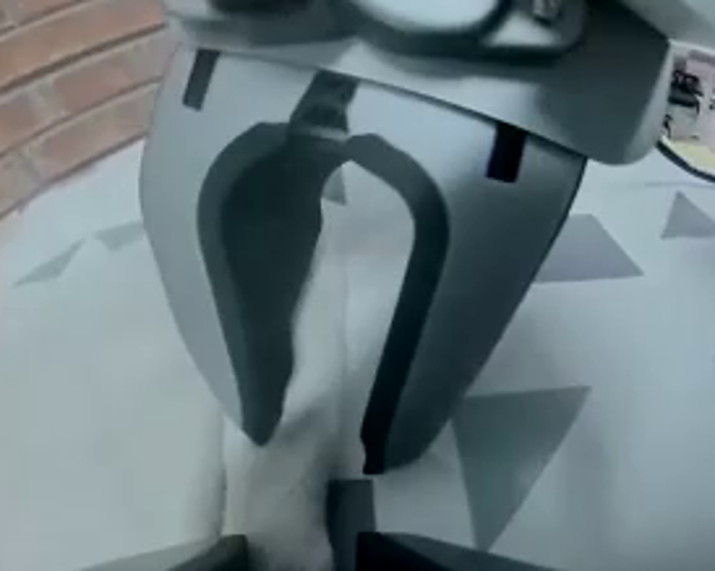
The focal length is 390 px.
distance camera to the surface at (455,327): 10.6 centimetres
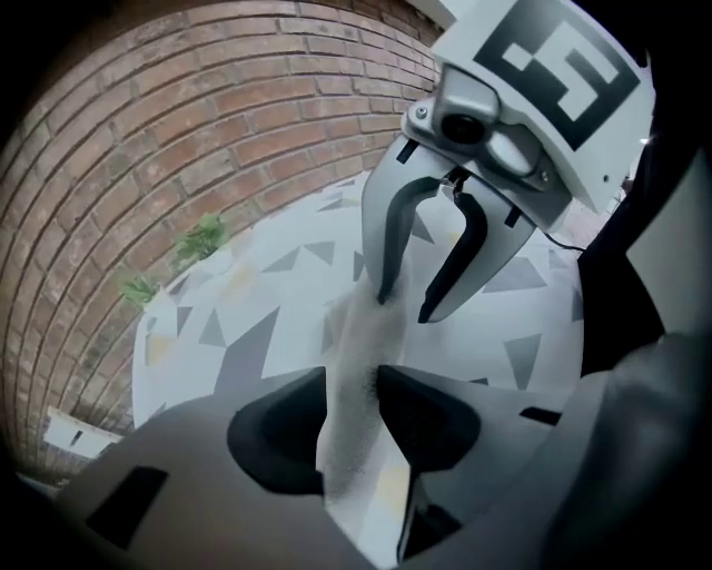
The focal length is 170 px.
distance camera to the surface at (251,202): 32.9 centimetres
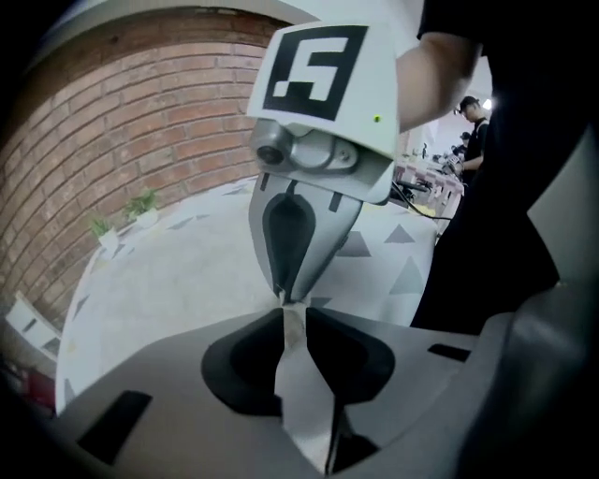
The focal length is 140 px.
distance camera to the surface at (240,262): 18.2 centimetres
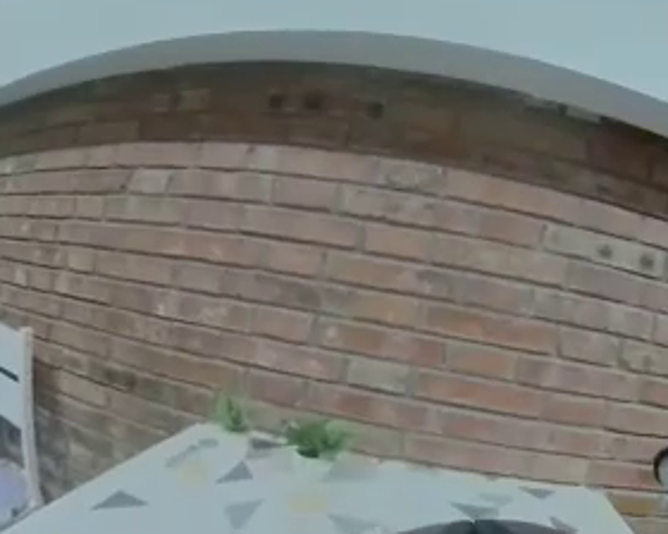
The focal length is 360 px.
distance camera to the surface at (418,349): 59.1 centimetres
